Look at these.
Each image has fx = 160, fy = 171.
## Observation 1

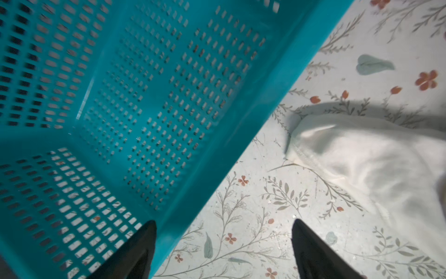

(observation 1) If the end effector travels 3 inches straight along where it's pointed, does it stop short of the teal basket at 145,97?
Yes
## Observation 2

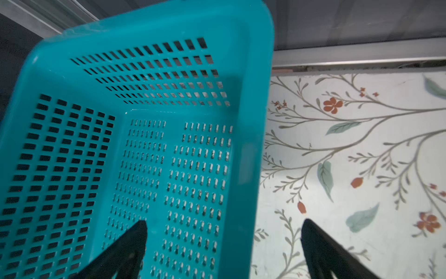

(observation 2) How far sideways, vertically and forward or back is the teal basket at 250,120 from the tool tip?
0.5 inches right, 2.5 inches up, 0.3 inches forward
